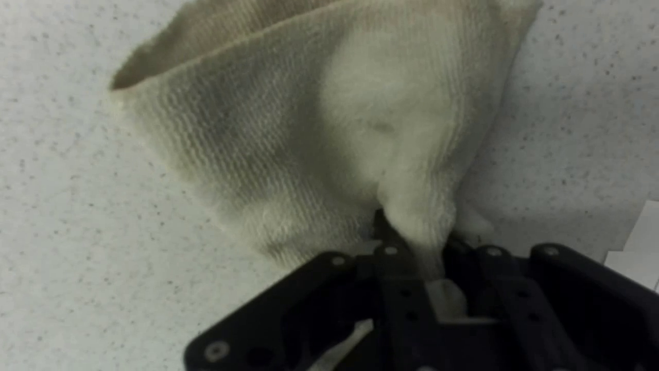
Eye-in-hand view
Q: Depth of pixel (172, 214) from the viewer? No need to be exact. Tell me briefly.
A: Measured from the camera, pixel (172, 214) is 17 cm away.
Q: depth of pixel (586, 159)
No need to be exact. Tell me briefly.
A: Pixel (586, 159) appears at a camera distance of 17 cm.
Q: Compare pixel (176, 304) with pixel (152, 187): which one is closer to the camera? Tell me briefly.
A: Of pixel (152, 187) and pixel (176, 304), the one nearer the lens is pixel (152, 187).
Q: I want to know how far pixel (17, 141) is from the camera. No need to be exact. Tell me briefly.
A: In camera coordinates, pixel (17, 141) has a depth of 15 cm.
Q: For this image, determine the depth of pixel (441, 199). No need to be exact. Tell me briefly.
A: Pixel (441, 199) has a depth from the camera of 14 cm.
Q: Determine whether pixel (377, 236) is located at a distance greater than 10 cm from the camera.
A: yes
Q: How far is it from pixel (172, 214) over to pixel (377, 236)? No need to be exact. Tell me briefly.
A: The straight-line distance between pixel (172, 214) and pixel (377, 236) is 9 cm.
